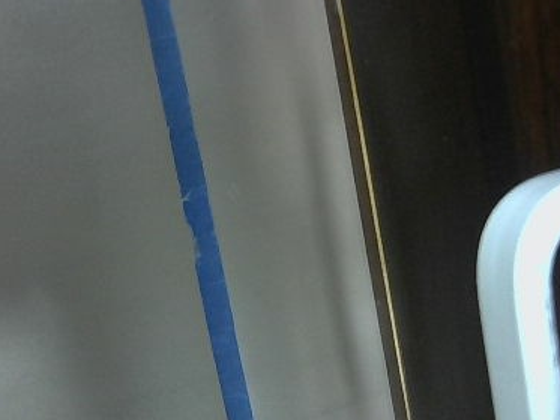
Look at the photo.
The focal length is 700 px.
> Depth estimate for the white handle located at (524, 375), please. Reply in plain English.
Maybe 13.0cm.
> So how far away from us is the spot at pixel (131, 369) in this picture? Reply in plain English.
26.3cm from the camera.
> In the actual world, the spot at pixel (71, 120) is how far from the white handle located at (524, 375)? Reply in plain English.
My estimate is 17.9cm.
